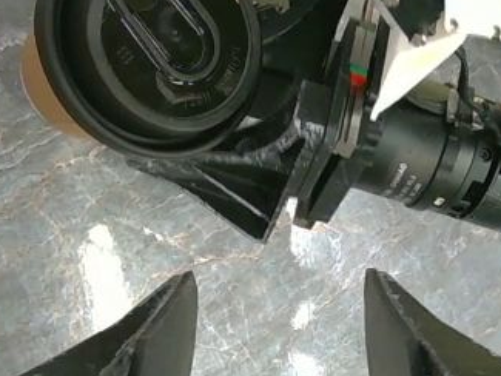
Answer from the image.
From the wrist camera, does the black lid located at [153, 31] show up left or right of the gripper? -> Left
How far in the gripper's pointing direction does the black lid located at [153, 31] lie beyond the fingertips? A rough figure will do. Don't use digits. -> Ten centimetres
